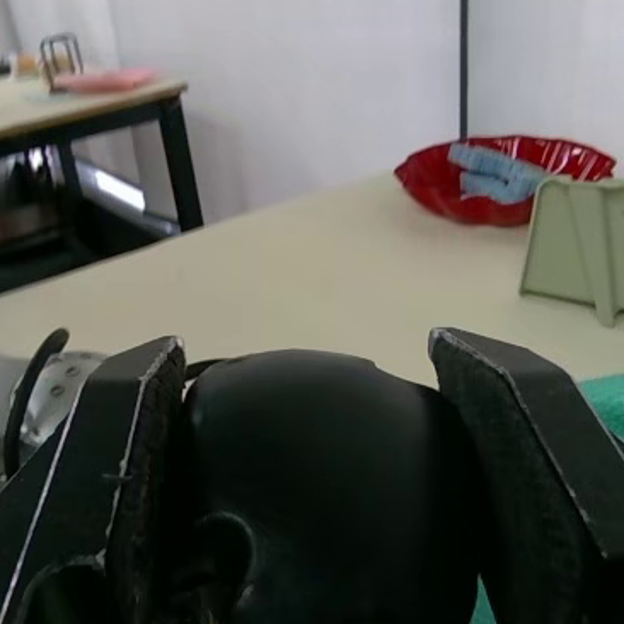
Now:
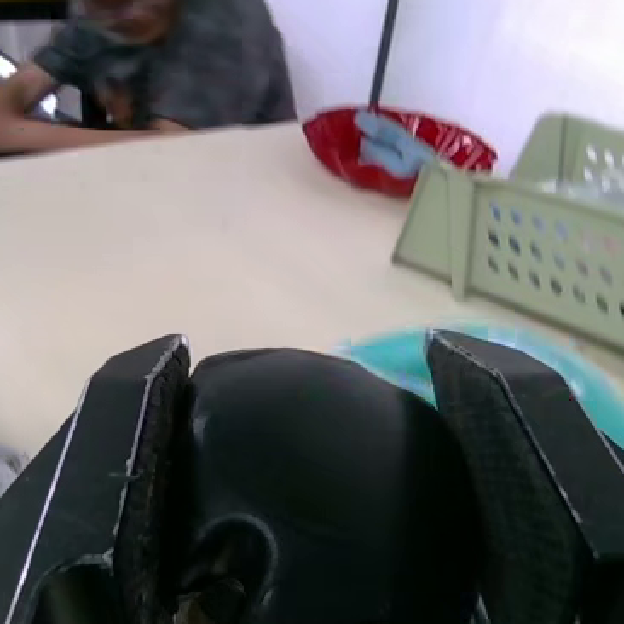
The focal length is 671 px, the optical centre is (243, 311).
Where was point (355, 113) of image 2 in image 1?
[447, 148]
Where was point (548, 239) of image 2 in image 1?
out of view
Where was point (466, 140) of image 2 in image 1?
[576, 151]
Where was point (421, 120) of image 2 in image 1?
[521, 140]
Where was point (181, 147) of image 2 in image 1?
[273, 217]
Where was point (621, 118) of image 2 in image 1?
out of view
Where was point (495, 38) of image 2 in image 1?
[586, 42]
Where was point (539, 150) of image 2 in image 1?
out of view
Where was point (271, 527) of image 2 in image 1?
on the gripper
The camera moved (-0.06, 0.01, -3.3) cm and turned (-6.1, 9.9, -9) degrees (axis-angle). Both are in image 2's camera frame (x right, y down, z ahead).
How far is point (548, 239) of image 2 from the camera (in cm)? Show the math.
Same point in image 1: out of view, so can't triangulate
Depth: about 52.2 cm
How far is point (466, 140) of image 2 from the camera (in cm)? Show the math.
Same point in image 1: (576, 151)
Lens distortion: small
Without the rotation = (576, 151) rotated by (6.1, -9.9, 9) degrees = (473, 131)
Disparity in y = 131 - 140 = -9 px, too small to triangulate
Depth: about 81.6 cm
